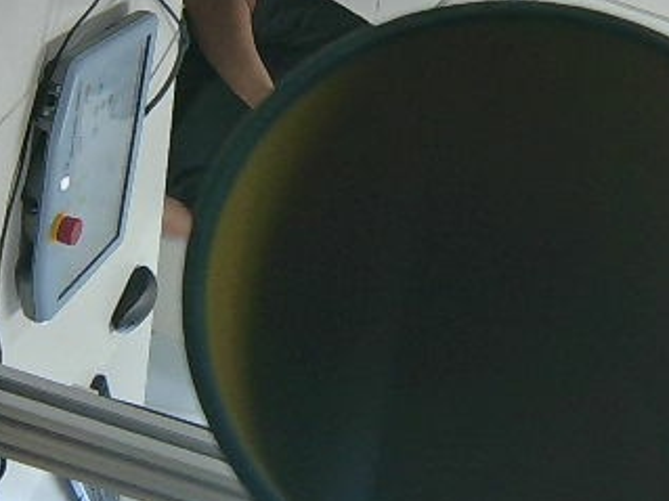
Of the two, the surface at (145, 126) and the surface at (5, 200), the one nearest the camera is the surface at (5, 200).
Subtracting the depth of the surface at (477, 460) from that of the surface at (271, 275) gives -0.025 meters.
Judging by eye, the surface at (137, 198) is 1.328 meters from the camera.
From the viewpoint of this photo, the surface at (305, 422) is 0.152 meters away.
